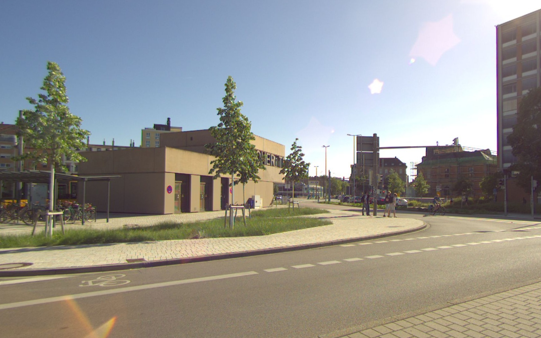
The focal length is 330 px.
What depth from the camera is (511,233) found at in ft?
39.1

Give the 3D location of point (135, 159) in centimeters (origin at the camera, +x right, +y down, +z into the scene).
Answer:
(-983, -69, 2435)

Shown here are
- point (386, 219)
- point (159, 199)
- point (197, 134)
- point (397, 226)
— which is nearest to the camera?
point (397, 226)

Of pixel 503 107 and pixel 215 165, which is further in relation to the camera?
pixel 503 107

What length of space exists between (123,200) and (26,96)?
14.7m

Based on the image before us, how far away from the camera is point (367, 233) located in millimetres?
11537

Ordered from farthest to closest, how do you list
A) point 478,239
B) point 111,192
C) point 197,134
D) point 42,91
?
1. point 197,134
2. point 111,192
3. point 42,91
4. point 478,239

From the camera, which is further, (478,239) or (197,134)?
(197,134)

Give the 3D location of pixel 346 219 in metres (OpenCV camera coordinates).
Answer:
(4.31, 2.75, 18.83)

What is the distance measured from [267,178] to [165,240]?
28.8 metres

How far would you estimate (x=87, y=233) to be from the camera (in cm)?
1105

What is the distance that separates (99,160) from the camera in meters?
25.8

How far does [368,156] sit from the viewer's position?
2661 cm

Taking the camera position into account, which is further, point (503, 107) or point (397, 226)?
point (503, 107)

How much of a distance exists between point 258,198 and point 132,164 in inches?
574

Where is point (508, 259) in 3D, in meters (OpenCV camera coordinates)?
(5.11, 1.87, 7.12)

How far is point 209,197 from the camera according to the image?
28.4m

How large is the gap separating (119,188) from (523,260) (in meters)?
24.3

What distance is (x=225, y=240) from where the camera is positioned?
9936 mm

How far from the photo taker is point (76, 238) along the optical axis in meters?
10.5

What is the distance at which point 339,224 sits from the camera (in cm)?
1546

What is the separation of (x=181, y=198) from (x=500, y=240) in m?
20.6

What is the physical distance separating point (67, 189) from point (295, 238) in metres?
27.7
